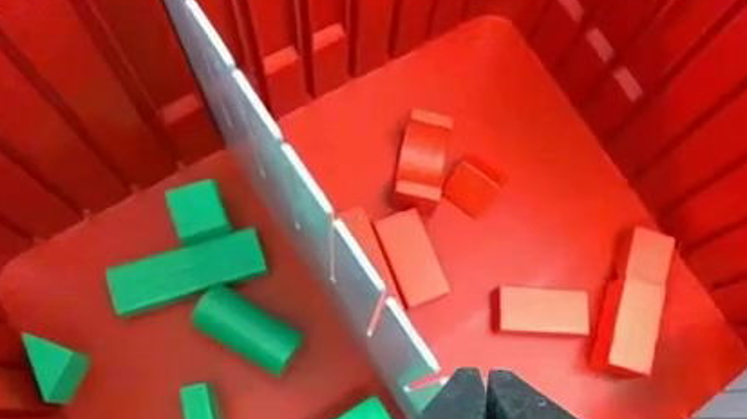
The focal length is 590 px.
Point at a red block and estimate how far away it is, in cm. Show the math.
Pixel: (411, 257)
Edge pixels: (393, 213), (430, 301)
Apparent size = √((430 - 393)² + (301 - 213)²) = 95 px
Physical size ≈ 6.2 cm
Distance = focal length × physical size / apparent size = 590 × 6.2 / 95 = 38.5 cm
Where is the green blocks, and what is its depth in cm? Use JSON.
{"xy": [185, 273], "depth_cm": 35.7}
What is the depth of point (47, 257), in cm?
36.0
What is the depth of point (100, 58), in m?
0.263
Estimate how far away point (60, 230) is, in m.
0.363
